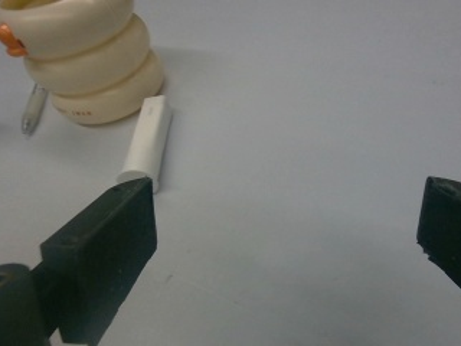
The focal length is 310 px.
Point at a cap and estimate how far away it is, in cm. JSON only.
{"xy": [147, 140], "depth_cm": 22.3}
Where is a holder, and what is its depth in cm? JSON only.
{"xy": [84, 65], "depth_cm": 23.0}
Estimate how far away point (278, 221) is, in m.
0.190
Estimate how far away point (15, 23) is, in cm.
20.8
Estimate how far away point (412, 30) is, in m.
0.300
